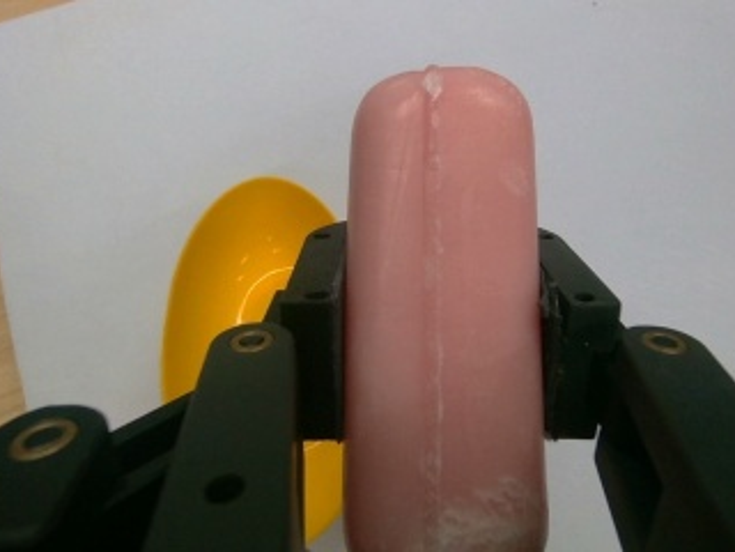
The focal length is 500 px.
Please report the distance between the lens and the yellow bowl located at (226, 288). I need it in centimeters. approximately 19.9 cm
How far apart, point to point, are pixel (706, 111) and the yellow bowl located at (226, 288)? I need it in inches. approximately 10.7 in
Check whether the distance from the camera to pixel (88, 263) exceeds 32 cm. no
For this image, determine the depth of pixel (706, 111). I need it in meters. approximately 0.267 m
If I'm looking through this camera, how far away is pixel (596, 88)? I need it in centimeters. approximately 27.4 cm
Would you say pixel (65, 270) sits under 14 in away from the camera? yes
